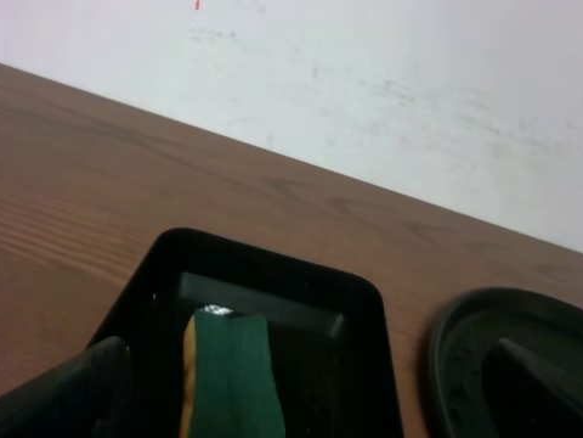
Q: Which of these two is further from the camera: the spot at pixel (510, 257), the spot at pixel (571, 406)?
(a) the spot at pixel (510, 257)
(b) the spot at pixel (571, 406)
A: (a) the spot at pixel (510, 257)
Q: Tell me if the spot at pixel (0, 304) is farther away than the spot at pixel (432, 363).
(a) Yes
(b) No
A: (b) No
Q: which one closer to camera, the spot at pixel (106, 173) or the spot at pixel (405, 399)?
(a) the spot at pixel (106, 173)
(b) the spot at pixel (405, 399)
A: (b) the spot at pixel (405, 399)
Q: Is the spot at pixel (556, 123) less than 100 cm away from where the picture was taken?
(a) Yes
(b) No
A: (a) Yes
